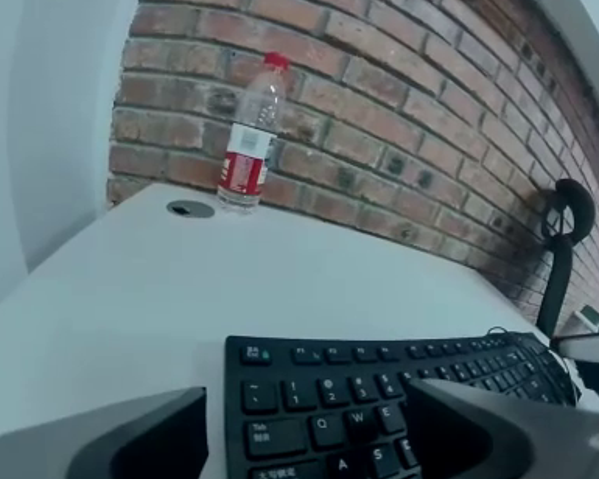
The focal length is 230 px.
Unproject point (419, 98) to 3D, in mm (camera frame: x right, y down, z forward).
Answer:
(216, -265, 383)

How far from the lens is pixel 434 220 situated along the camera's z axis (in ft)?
1.619

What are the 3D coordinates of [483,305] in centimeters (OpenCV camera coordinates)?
(33.3, 11.0, 35.0)

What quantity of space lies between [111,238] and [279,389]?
21.6 centimetres

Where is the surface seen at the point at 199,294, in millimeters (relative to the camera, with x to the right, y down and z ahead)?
(-77, 41, 171)

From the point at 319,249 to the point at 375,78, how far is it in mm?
311

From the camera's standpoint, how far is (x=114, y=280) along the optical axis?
0.496 ft

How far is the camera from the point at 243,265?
22.9 centimetres

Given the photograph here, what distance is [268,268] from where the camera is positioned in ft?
0.782

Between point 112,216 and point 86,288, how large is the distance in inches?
5.19

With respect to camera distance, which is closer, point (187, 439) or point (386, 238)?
point (187, 439)

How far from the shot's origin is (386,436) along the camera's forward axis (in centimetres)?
8.4

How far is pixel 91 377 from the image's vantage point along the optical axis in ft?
0.277

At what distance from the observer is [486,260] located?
0.574 meters

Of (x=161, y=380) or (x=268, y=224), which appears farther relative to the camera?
(x=268, y=224)

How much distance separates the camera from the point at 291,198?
0.429 metres

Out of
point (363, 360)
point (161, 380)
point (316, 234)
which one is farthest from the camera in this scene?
point (316, 234)

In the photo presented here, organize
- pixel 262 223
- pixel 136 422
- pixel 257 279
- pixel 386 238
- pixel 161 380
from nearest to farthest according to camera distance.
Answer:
pixel 136 422 → pixel 161 380 → pixel 257 279 → pixel 262 223 → pixel 386 238

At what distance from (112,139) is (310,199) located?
365 mm

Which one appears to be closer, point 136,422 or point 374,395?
point 136,422

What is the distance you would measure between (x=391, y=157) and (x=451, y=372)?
388 mm

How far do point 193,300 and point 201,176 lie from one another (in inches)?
11.29

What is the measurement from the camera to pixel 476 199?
1.601ft
